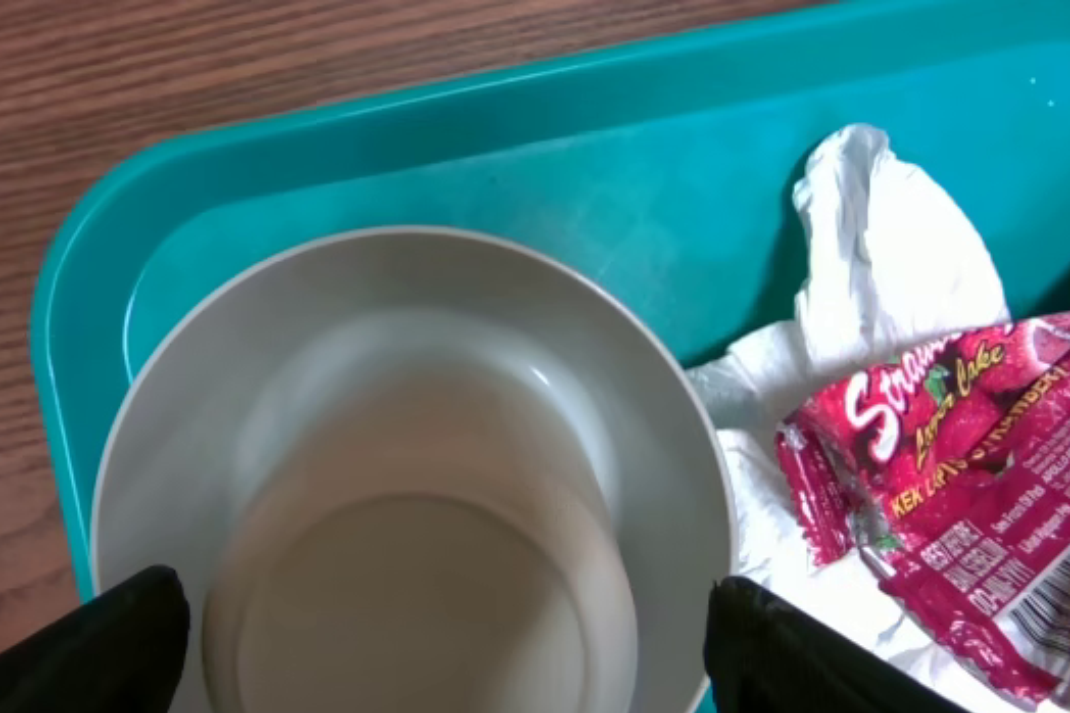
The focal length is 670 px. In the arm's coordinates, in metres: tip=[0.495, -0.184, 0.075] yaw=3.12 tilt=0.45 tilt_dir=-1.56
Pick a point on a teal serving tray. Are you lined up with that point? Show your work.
Teal serving tray: pixel (617, 154)
Where the gripper would land: (442, 604)
Error right in the image ≈ 0.041 m
Error up in the image ≈ 0.087 m
Image right, in the arm's axes = (cos(yaw), sin(yaw)) = (cos(3.12), sin(3.12)) = (-1.000, 0.022)
Image up, in the arm's axes = (-sin(yaw), cos(yaw)) = (-0.022, -1.000)
Move = error right × image right + error up × image up = 0.041 × (-1.000, 0.022) + 0.087 × (-0.022, -1.000) = (-0.043, -0.086) m
Goal = tip + move = (0.495, -0.184) + (-0.043, -0.086) = (0.452, -0.270) m
Distance to move = √((-0.043)² + (-0.086)²) = 0.096 m
Lined up (within 0.02 m)? 0.096 ≥ 0.02, so no
